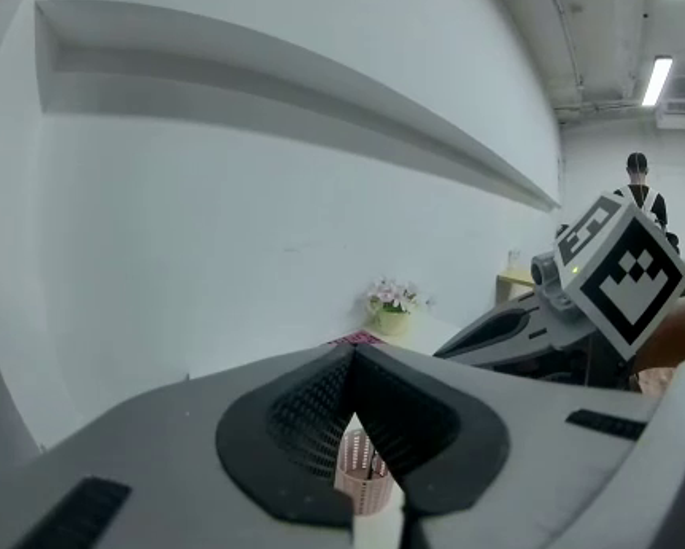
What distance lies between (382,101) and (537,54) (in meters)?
2.906

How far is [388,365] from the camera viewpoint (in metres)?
0.094

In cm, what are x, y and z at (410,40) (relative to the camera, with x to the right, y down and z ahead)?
(20.0, -67.9, 48.2)

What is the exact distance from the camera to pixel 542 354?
128mm

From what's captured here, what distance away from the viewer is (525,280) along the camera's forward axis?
1.427 m

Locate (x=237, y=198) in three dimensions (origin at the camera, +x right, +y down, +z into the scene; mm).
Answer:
(-239, -166, 498)

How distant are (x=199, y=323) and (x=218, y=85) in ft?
1.778

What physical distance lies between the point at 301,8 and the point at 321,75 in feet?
0.524

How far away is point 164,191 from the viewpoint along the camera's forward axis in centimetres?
40.7

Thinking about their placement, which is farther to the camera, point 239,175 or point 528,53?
point 528,53

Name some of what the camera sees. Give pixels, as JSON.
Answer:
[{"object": "holder", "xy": [366, 476]}]

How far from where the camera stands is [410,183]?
32.30 inches

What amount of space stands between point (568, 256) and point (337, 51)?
1.802 ft

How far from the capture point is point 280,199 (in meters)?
0.559

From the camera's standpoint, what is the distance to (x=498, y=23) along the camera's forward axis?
0.885 meters

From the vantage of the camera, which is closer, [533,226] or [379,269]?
[379,269]

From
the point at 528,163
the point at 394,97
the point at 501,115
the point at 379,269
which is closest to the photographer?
the point at 394,97

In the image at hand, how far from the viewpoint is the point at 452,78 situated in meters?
0.627
